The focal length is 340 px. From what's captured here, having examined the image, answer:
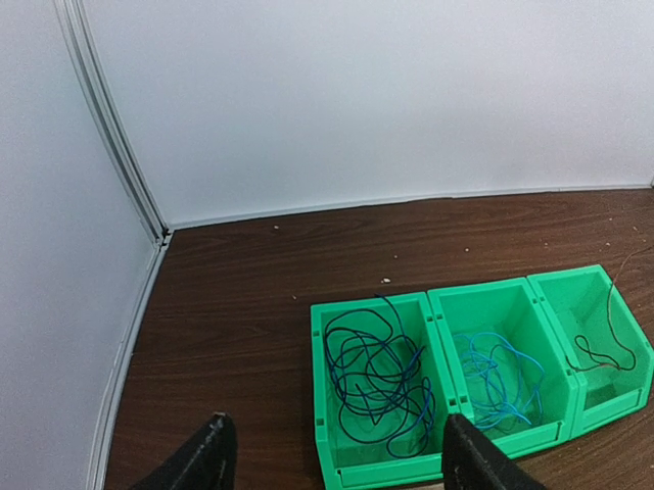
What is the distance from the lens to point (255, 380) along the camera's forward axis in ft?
1.23

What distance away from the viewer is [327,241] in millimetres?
536

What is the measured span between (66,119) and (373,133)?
1.565ft

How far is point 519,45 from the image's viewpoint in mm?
427

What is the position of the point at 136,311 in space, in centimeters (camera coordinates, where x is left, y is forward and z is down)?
(30.5, 46.2, 8.7)

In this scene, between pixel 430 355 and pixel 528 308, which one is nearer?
pixel 430 355

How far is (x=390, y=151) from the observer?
561 mm

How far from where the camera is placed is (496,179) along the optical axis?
60.5 cm

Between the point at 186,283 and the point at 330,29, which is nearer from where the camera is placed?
the point at 330,29

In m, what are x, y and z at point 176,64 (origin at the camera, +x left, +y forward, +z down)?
(0.239, 0.424, -0.285)

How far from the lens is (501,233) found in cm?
51.8

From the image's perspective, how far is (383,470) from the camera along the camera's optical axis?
255 mm

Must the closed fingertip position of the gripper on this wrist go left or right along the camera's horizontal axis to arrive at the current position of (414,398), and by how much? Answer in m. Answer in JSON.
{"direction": "right", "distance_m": 0.083}

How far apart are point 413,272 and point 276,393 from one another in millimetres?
247

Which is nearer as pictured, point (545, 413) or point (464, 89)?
point (545, 413)

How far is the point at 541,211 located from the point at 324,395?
0.51 meters

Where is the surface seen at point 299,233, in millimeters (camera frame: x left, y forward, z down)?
(58, 556, -36)

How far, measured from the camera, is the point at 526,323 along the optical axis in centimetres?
33.3

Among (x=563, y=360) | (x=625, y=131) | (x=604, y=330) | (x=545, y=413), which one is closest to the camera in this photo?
(x=563, y=360)

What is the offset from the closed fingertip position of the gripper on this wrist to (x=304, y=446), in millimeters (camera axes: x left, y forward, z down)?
(34, 222, 143)

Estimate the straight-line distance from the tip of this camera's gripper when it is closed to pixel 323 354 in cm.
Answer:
22.1

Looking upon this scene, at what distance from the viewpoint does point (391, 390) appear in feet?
1.15

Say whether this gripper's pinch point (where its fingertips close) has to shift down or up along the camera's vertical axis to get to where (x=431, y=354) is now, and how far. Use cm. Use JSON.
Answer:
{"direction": "down", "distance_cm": 3.9}

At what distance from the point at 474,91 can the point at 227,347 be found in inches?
21.01

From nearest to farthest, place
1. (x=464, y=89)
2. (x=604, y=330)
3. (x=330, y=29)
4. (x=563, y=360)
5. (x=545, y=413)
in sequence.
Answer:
(x=563, y=360), (x=545, y=413), (x=604, y=330), (x=330, y=29), (x=464, y=89)

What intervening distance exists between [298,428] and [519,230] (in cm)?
45.2

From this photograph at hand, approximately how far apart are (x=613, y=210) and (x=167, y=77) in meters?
0.85
